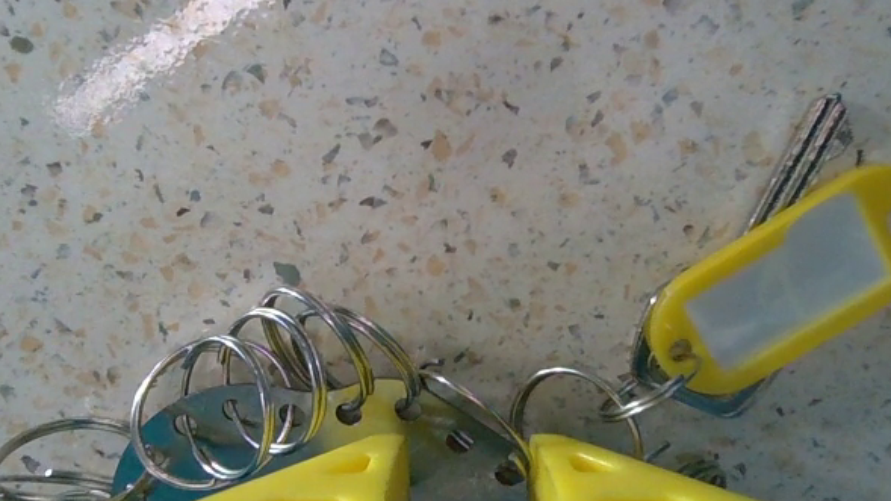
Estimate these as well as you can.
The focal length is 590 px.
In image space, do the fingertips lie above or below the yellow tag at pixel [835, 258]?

below

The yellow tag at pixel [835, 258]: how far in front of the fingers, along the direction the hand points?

1.4 centimeters

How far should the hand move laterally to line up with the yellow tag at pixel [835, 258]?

5.8 centimeters to the right

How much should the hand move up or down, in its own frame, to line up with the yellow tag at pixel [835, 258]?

2.9 centimeters up

